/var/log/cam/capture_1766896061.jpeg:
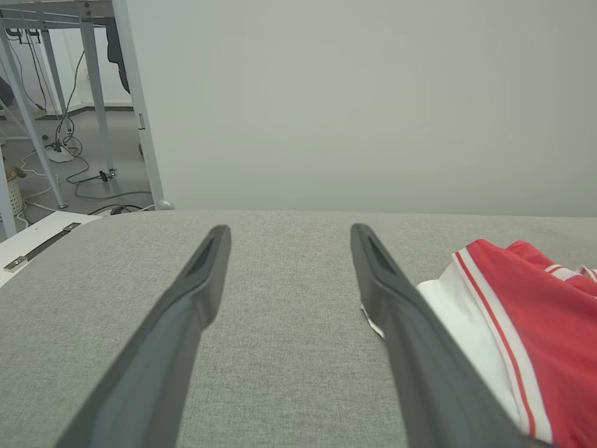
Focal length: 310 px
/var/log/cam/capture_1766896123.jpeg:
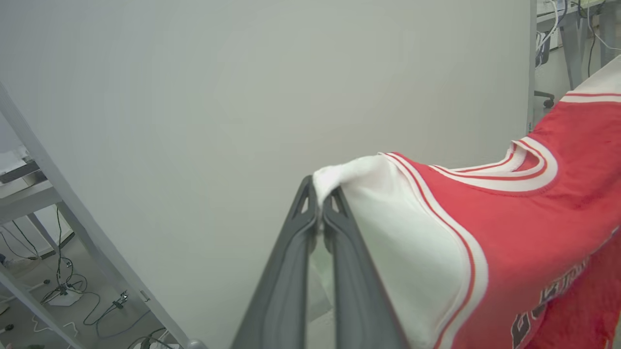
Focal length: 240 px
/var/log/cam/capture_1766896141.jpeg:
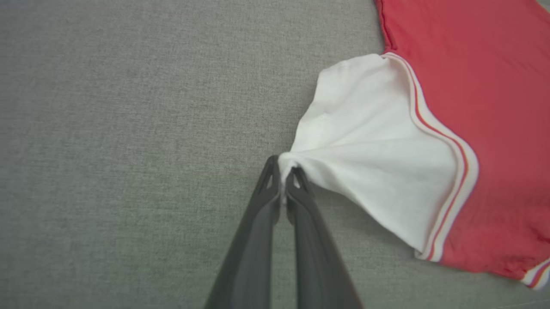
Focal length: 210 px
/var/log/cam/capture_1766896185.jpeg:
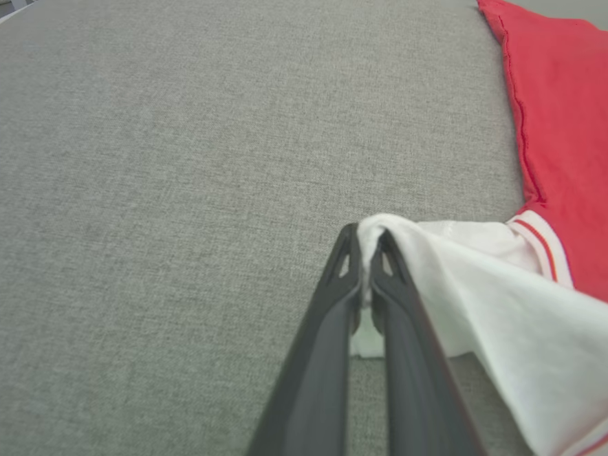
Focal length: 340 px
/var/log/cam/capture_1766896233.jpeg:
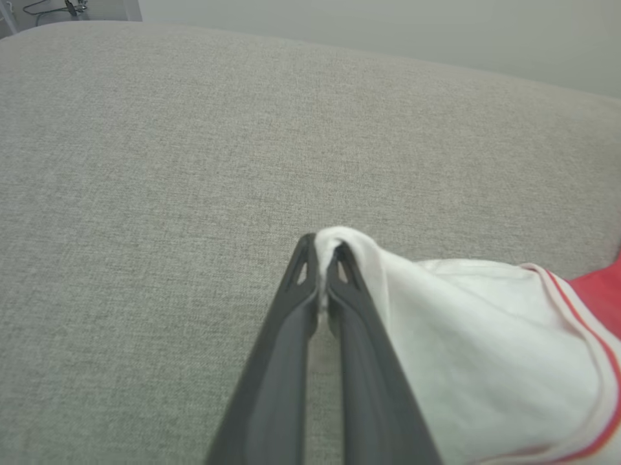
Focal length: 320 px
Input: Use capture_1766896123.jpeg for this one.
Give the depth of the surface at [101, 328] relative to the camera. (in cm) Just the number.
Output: 103.8
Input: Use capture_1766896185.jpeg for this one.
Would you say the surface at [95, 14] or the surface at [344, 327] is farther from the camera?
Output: surface at [95, 14]
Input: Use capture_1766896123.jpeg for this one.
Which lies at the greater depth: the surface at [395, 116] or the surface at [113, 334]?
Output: surface at [113, 334]
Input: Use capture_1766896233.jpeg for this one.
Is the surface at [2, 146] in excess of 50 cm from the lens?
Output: no
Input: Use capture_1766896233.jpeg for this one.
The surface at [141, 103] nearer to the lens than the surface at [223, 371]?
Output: no
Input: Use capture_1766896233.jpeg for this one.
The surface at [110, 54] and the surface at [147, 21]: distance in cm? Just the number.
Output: 38.8
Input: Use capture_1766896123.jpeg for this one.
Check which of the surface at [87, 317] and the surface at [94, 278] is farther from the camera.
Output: surface at [94, 278]
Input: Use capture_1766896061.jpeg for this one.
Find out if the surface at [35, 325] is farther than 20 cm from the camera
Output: yes
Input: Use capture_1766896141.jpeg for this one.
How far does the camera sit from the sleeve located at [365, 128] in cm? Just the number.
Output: 14.1
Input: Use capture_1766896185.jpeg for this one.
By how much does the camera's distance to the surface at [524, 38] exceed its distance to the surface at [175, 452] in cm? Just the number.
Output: 11.4
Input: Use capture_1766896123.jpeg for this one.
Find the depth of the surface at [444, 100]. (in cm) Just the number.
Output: 57.5
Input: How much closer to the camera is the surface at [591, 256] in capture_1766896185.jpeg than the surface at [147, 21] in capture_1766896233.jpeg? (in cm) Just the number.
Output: 42.1
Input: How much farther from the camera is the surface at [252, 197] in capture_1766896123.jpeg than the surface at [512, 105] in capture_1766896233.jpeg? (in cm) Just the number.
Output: 21.0
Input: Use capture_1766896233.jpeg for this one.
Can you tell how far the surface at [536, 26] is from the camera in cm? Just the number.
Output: 49.8
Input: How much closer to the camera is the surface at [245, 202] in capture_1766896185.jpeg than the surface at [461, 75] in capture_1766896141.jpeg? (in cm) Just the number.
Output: 2.5
